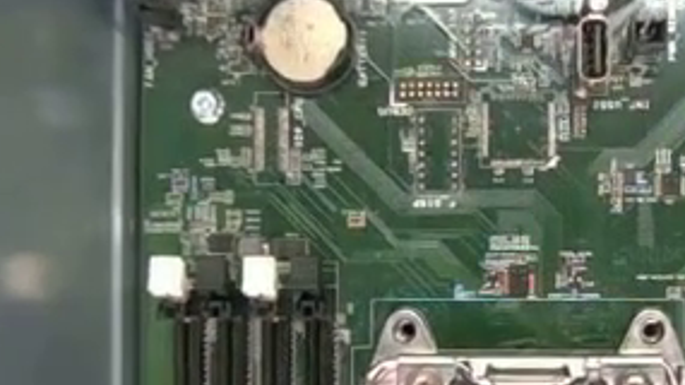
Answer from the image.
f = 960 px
**Question:** How broad is the coin battery? In centimetres, please. Number only.
**Answer:** 2.1

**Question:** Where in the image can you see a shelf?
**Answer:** Can't see any shelf.

